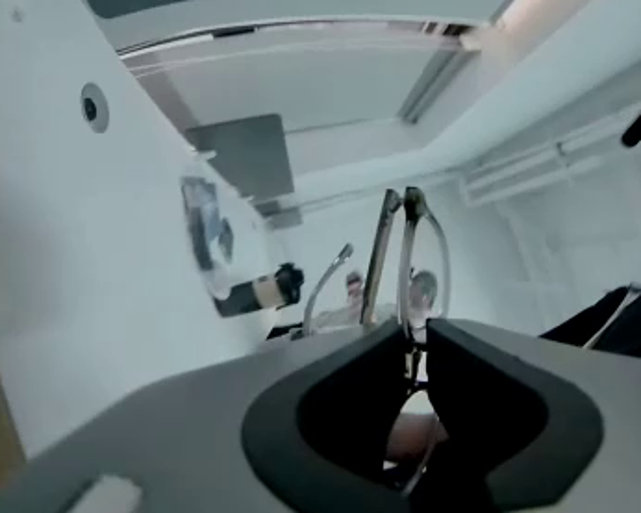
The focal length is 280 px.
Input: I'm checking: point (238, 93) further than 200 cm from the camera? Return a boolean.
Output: False
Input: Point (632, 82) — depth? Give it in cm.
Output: 71.9 cm.
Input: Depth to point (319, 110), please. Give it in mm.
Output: 1206 mm.
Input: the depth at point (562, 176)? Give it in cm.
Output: 149.1 cm.
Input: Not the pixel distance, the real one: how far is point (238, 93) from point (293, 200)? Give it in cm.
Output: 123.9 cm.
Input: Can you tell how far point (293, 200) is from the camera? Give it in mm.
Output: 2159 mm.
